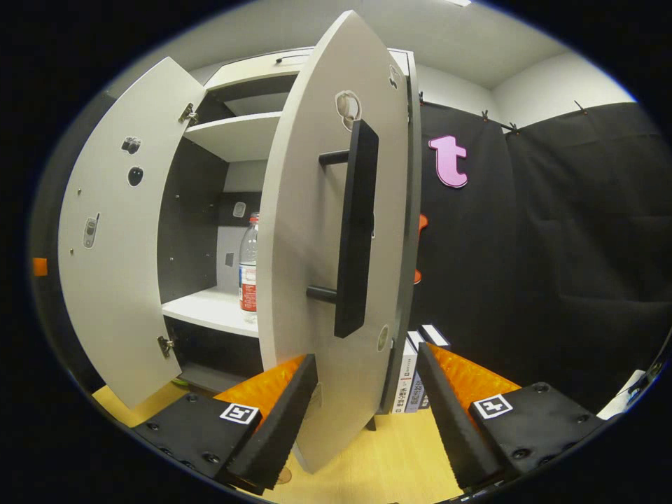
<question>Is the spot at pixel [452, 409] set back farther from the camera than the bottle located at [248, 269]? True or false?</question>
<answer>false</answer>
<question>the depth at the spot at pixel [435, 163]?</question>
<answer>Somewhere near 69.5 cm.</answer>
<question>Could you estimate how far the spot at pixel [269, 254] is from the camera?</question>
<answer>Its depth is about 11.4 cm.</answer>
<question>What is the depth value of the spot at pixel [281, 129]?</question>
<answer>11.4 cm.</answer>
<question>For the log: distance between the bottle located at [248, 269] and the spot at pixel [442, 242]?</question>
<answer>Around 66.3 cm, point to point.</answer>
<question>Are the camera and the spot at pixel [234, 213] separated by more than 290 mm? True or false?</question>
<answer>true</answer>
